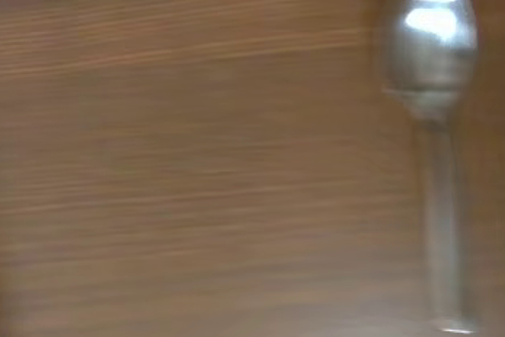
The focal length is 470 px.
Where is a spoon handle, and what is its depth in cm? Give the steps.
Pixel: (453, 321)
Opposite edges: (430, 123), (455, 331)
Span in the image = sqrt((455 - 430)^2 + (331 - 123)^2) = 209 px
Actual span ≈ 12.1 cm
Depth = focal length * actual span / span in the image = 470 * 12.1 / 209 = 27.2 cm
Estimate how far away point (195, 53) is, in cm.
25.6
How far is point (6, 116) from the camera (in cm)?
25.5
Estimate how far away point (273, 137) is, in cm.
26.1
